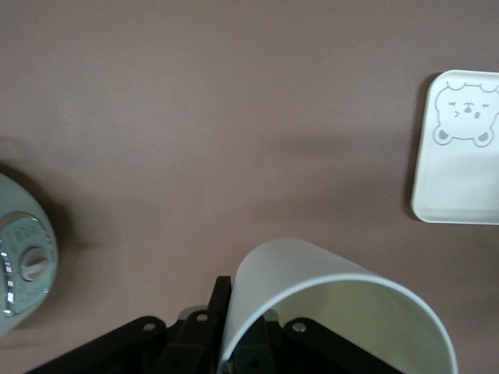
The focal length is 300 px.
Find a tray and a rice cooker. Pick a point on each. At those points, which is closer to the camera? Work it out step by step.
Tray: at (461, 179), depth: about 45.3 cm
Rice cooker: at (20, 266), depth: about 34.1 cm
Compare the depths: 34.1 < 45.3
Closer to the camera: rice cooker
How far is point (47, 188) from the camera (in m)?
0.426
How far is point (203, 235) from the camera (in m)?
0.452
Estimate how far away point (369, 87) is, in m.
0.424
